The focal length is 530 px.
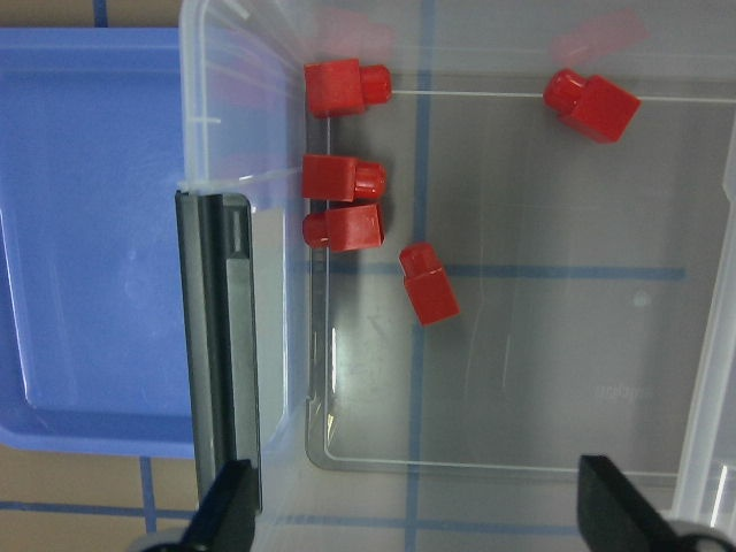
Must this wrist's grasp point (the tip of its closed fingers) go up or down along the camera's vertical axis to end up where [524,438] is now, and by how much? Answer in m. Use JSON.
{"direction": "down", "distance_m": 0.079}

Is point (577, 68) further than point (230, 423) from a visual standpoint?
Yes

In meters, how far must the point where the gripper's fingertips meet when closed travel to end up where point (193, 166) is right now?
0.17

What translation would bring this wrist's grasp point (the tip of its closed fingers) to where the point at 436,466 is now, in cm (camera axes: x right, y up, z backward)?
(4.4, -10.6, -30.4)

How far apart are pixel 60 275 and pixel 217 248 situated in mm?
267

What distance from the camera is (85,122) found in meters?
0.41

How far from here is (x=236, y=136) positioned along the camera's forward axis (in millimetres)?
276

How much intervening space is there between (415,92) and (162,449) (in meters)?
0.35

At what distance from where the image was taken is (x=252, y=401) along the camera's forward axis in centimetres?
27.6

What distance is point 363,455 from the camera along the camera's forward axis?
1.528 ft

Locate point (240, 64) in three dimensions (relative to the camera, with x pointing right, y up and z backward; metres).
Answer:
(-0.067, 0.111, -0.277)

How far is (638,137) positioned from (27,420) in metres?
0.55

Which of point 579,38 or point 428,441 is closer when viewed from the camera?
point 579,38

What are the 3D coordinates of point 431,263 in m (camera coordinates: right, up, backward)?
(0.045, 0.010, -0.391)

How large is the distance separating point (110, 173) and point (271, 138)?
171 millimetres

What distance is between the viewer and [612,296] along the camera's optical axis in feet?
1.39

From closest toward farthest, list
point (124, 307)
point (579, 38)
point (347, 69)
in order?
point (579, 38) → point (347, 69) → point (124, 307)

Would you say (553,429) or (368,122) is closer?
(368,122)

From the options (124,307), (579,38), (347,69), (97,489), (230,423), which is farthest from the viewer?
(97,489)

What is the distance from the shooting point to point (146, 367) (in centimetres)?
45.8

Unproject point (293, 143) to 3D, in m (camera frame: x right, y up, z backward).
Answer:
(-0.054, 0.095, -0.376)

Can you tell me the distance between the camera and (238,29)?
0.27 m

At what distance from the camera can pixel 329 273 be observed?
0.43 metres

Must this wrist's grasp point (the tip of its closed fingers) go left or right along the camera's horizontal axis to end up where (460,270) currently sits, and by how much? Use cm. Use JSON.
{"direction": "right", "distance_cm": 5.9}

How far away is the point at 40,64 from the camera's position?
40.4 cm

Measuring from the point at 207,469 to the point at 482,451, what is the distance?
26.2 cm

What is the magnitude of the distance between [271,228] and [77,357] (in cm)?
24.9
